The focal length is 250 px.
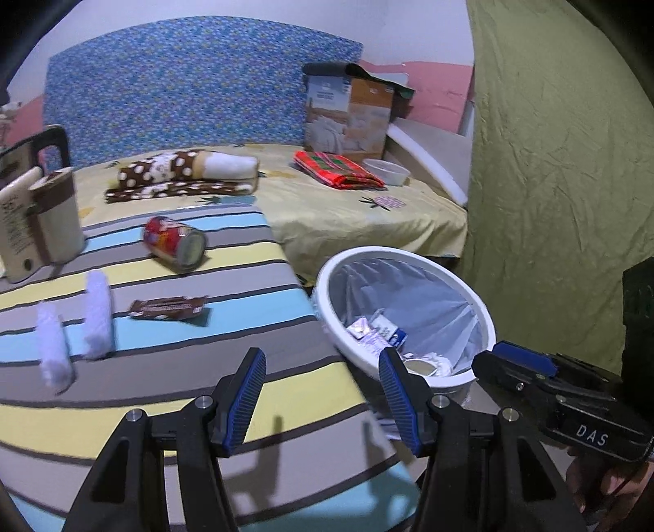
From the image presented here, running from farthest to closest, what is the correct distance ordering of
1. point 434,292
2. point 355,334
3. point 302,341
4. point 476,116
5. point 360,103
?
point 360,103, point 476,116, point 434,292, point 355,334, point 302,341

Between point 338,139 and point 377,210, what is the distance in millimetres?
619

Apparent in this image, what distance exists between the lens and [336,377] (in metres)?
0.203

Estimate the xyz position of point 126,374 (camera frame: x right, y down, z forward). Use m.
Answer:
(-0.167, 0.074, 0.155)

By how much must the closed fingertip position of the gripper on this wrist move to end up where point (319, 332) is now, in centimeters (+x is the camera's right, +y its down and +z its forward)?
(-0.4, 0.8, 10.8)

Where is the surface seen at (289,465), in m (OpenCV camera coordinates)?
(-0.024, 0.121, 0.138)

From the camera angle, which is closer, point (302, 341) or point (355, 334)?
point (302, 341)

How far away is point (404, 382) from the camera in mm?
87

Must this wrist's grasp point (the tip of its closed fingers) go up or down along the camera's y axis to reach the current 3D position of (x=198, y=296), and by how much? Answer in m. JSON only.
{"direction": "up", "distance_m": 0.025}

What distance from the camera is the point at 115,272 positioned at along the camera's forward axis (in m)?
0.241

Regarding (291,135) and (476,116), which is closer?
(476,116)

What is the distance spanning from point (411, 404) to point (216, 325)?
0.195 metres

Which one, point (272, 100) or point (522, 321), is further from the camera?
point (272, 100)

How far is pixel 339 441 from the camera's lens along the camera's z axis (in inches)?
6.23

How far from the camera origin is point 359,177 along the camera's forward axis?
33.60 inches

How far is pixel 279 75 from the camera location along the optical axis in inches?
40.27

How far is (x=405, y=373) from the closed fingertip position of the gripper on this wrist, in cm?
5.0

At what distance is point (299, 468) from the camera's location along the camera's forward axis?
0.137 m

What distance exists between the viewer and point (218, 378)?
0.180 m

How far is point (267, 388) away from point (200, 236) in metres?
0.192

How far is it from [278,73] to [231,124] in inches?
15.91

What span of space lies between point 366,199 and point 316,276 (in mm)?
335

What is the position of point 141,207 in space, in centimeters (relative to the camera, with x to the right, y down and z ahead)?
(-49.8, -21.6, 52.9)

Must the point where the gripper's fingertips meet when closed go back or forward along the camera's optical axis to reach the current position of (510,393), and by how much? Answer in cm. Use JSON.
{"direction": "back", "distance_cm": 2.5}

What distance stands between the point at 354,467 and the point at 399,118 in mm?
1496

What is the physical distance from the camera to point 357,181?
864mm

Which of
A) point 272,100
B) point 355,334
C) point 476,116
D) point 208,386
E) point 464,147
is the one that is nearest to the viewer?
point 208,386
